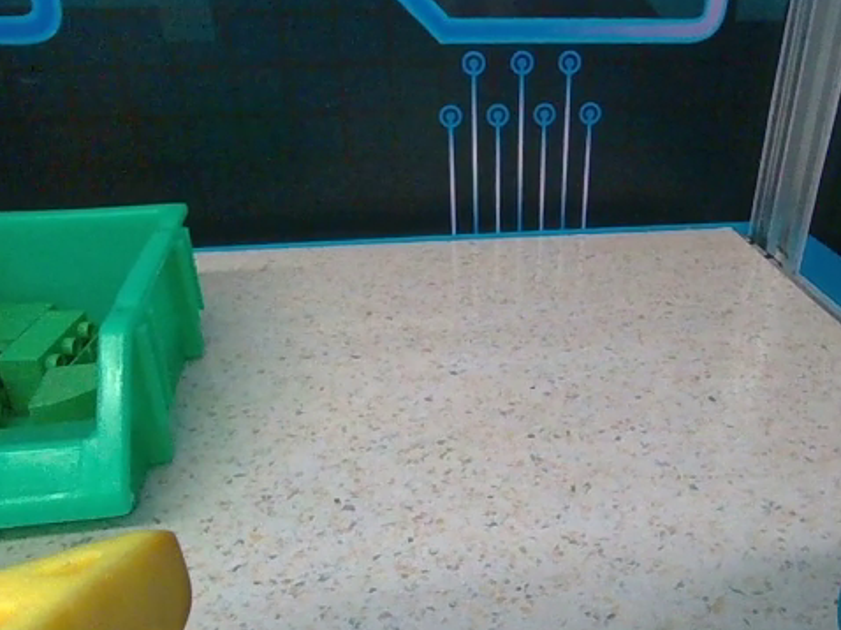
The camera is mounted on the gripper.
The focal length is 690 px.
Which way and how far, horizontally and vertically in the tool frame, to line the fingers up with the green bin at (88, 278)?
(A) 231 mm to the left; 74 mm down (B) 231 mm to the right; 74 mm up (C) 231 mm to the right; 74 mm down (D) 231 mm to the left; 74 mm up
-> A
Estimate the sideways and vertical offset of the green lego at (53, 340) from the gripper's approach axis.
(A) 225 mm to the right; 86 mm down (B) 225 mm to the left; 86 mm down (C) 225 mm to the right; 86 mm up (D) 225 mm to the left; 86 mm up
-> B
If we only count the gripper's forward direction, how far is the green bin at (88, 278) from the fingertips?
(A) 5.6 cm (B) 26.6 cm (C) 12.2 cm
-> B
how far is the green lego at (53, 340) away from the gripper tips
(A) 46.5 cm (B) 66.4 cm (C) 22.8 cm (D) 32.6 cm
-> D
